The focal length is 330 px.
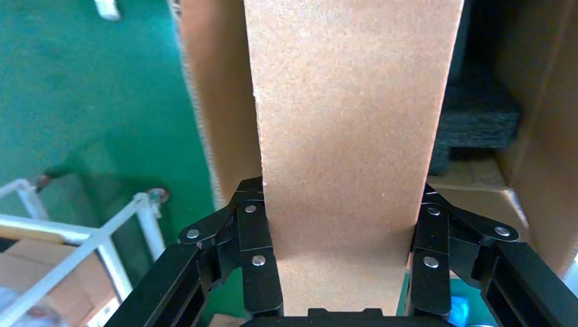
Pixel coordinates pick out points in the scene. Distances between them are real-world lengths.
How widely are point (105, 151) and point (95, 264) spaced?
1.418 feet

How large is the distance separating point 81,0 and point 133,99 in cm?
30.3

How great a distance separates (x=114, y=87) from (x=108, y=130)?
0.195 m

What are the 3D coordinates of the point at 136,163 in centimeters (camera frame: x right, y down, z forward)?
(-57.8, 0.0, 126.8)

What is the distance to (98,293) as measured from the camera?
107.8cm

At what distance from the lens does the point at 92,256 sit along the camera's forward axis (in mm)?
1032

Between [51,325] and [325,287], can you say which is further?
[51,325]

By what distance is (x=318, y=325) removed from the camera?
72mm

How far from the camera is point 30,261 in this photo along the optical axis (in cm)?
101.8

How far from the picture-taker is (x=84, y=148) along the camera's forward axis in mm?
1287

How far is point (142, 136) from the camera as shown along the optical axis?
1.180 m

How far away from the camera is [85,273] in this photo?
3.331 feet

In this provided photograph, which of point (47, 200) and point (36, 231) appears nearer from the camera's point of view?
point (36, 231)

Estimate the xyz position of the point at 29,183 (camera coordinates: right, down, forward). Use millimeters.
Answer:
(-1104, 84, 1431)

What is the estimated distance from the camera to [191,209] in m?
1.349

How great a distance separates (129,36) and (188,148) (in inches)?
15.35

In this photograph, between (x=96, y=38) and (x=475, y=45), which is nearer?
(x=475, y=45)

